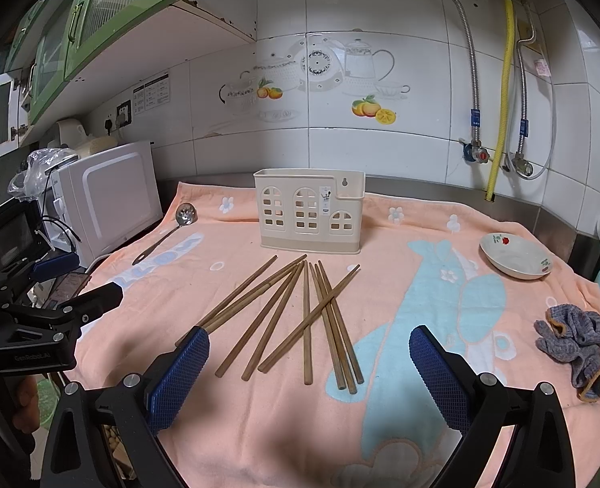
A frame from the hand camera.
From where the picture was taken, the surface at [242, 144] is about 0.588m away.
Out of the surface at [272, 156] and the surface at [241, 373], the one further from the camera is the surface at [272, 156].
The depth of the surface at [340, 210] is 0.415m.
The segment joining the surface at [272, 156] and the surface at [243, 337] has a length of 0.451m.
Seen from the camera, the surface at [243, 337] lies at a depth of 0.274m.
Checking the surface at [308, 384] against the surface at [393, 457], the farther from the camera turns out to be the surface at [308, 384].
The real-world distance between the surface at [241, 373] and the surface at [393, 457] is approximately 0.172m.
